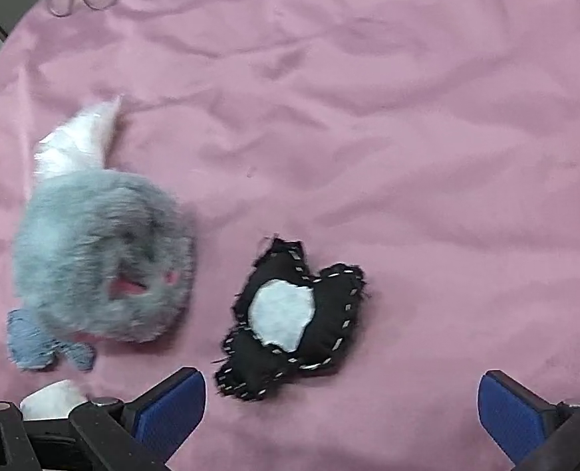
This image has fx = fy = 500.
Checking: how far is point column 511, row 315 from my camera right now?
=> About 17.8 centimetres.
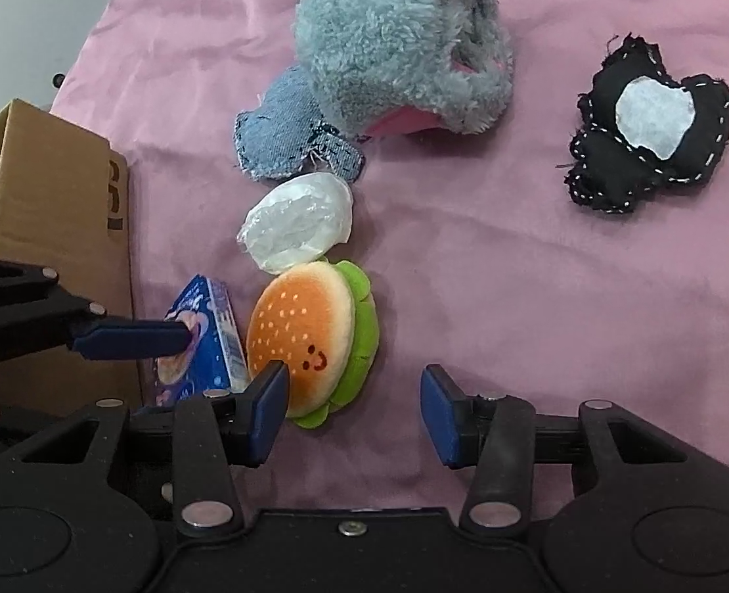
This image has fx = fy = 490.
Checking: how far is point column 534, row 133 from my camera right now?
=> About 17.5 centimetres.
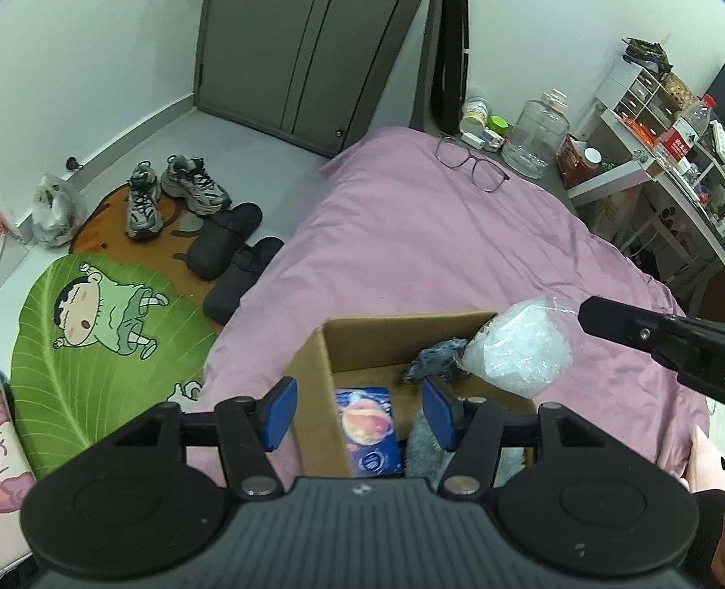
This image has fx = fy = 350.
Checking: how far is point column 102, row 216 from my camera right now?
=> About 82.0 centimetres.
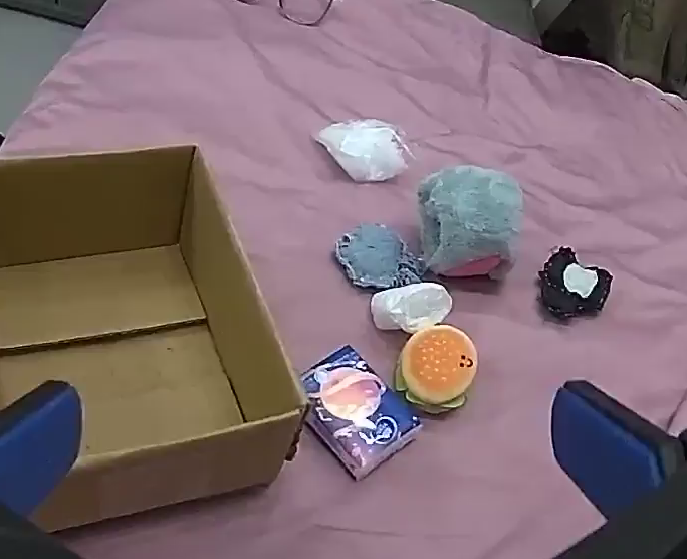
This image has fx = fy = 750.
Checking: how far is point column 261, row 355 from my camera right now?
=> About 41.3 centimetres.
